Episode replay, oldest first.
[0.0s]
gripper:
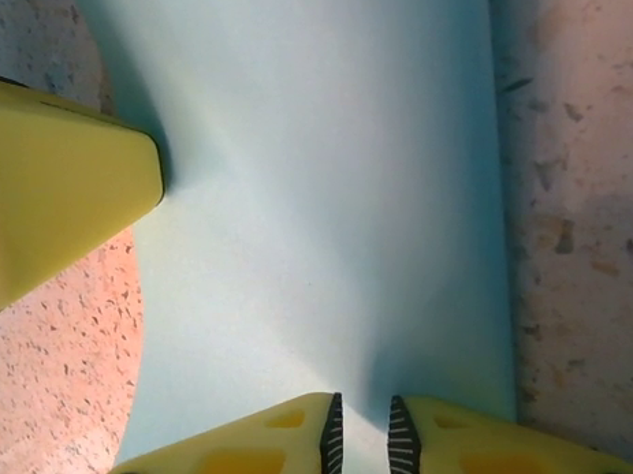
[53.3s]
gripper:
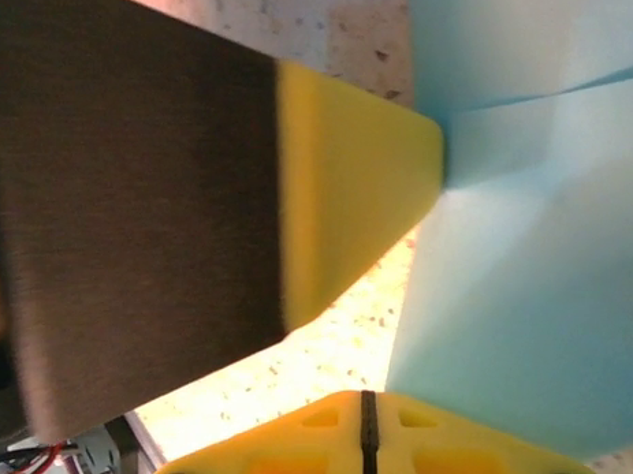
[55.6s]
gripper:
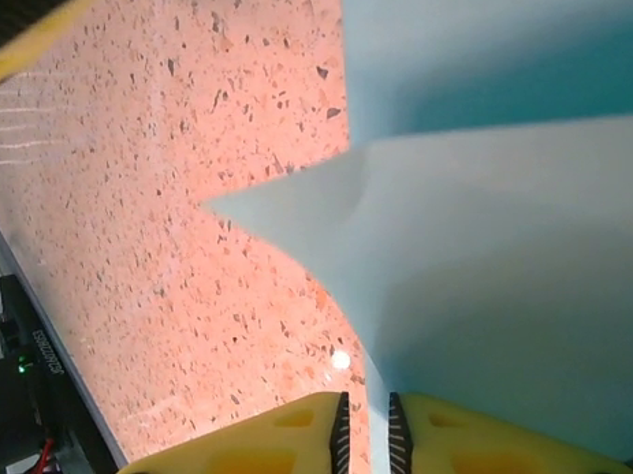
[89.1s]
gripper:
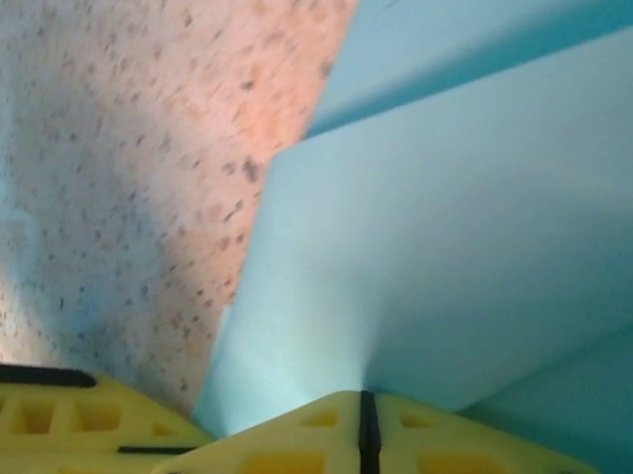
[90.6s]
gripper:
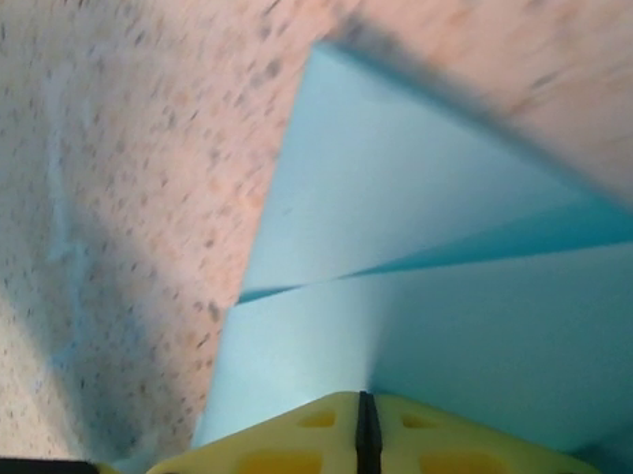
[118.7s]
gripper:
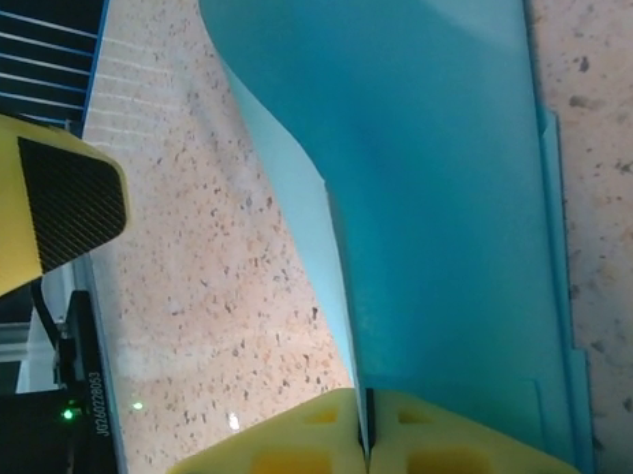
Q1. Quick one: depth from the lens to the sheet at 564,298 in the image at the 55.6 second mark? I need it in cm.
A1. 6.2 centimeters, roughly.

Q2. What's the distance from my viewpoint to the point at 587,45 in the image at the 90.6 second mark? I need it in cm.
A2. It's about 6.0 centimeters away.

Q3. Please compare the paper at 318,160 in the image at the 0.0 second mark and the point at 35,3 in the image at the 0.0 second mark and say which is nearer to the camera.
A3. the paper at 318,160 in the image at the 0.0 second mark

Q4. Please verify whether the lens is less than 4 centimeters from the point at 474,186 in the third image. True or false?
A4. False

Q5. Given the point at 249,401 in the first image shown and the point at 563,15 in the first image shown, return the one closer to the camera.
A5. Should be the point at 563,15 in the first image shown.

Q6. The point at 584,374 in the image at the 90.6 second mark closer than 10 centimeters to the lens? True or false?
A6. True

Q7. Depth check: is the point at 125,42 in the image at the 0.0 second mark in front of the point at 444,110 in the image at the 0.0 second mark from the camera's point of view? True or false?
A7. False

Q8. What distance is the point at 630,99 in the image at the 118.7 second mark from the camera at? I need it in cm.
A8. 7.2 centimeters from the camera.

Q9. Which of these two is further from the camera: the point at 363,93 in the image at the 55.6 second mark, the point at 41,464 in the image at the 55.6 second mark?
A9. I think the point at 41,464 in the image at the 55.6 second mark.

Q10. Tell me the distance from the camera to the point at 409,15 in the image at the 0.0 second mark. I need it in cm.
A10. That's 7.0 centimeters.

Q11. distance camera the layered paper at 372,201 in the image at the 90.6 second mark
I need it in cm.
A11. Depth: 8.5 centimeters.

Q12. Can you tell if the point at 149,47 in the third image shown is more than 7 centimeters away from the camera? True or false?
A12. True

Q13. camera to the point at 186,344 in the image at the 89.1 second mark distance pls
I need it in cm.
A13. It's roughly 13.1 centimeters from the lens.

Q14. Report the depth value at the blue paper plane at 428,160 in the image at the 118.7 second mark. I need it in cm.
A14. Somewhere near 10.2 centimeters.

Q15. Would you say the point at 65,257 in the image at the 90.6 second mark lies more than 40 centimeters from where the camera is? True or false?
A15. False

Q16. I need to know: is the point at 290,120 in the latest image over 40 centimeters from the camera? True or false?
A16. False

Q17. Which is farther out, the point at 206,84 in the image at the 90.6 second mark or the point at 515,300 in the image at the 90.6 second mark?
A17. Looks like the point at 206,84 in the image at the 90.6 second mark.

